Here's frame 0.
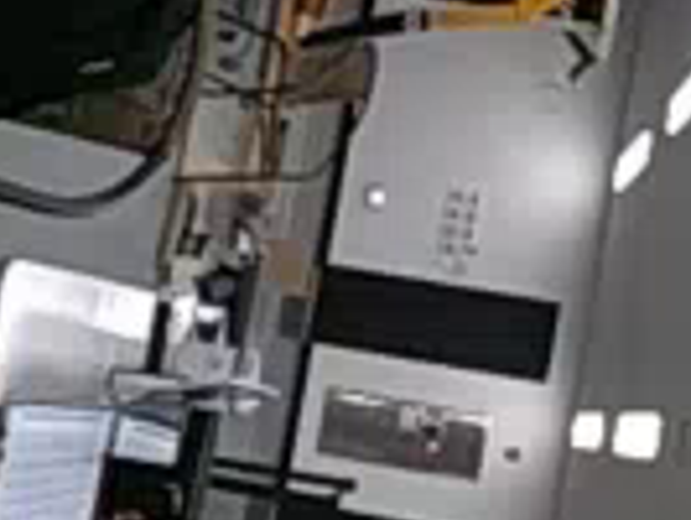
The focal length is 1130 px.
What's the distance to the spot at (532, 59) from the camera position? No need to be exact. 27ft
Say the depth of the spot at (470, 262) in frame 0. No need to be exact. 26ft
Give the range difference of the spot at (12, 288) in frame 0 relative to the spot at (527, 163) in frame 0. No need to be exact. -23ft
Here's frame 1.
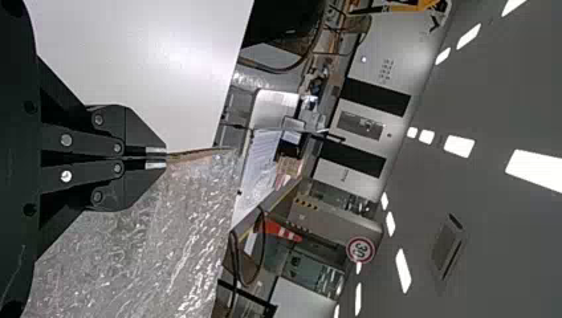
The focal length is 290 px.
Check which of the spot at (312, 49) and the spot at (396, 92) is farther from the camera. the spot at (396, 92)
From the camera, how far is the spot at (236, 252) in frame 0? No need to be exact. 18ft
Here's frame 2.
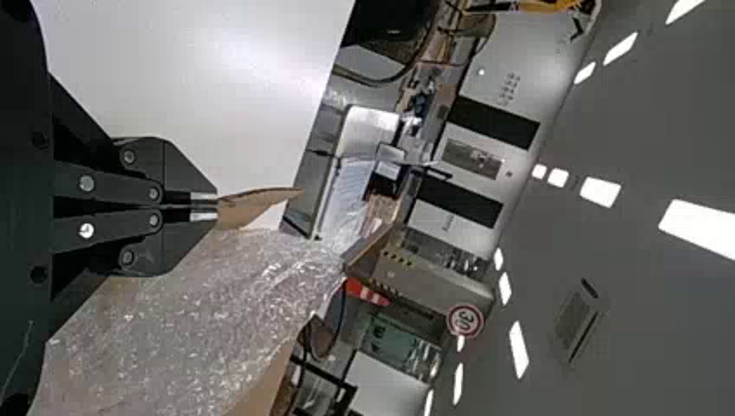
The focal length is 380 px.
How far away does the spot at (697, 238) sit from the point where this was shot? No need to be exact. 8ft
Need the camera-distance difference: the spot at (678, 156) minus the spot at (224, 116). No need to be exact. 10ft
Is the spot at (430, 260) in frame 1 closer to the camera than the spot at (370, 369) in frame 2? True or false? true
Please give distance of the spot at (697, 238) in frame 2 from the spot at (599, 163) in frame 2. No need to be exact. 10ft
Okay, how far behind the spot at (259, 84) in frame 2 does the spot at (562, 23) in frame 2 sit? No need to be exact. 27ft
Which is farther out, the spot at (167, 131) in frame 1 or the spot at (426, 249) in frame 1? the spot at (426, 249) in frame 1
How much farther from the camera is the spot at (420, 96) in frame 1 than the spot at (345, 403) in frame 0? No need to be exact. 4ft
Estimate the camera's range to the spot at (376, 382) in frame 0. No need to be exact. 26ft
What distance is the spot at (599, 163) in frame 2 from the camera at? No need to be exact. 17ft
